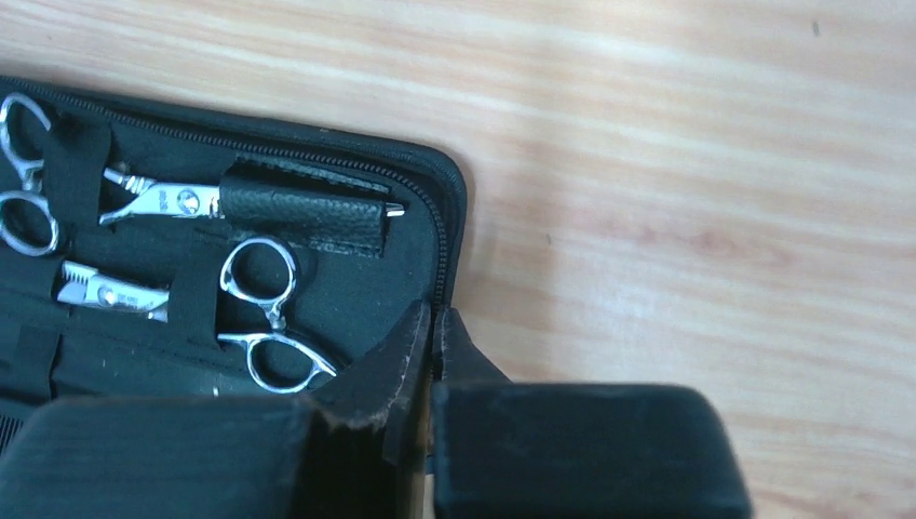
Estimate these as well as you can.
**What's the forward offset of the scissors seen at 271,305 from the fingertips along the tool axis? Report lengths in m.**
0.006

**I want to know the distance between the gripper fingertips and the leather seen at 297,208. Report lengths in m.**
0.054

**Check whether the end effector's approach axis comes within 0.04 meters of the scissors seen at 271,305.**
no

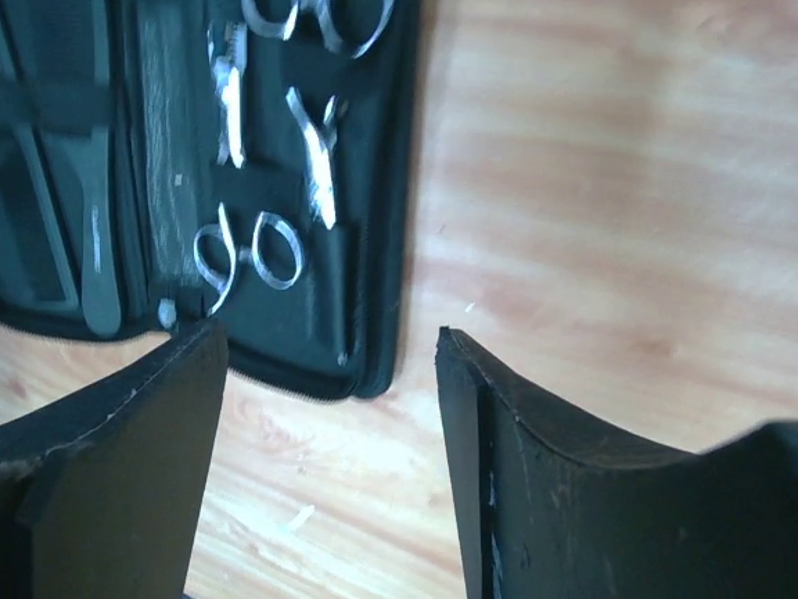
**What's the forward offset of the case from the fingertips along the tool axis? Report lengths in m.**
0.114

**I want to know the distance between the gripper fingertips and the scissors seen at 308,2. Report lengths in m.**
0.109

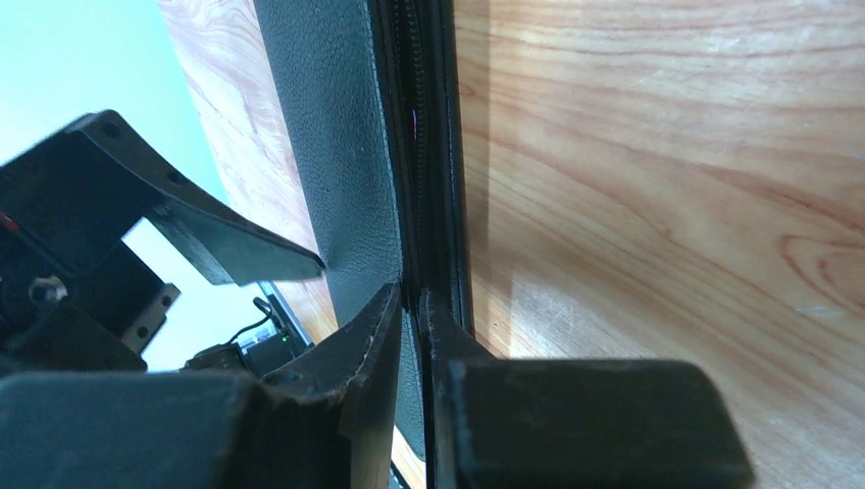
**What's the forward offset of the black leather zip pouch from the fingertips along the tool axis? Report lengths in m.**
0.053

